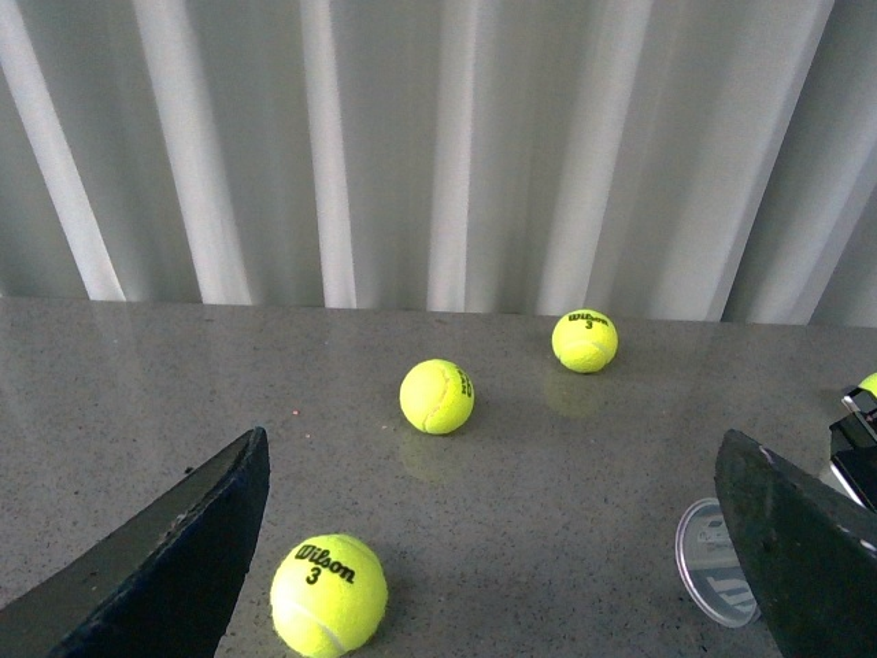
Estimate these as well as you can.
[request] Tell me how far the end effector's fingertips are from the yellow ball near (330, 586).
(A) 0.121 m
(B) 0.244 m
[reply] (B)
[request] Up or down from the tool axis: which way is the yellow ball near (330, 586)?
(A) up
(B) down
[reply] (B)
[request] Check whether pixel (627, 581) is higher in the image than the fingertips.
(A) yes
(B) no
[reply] (B)
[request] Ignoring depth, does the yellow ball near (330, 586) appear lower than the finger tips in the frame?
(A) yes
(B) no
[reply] (A)
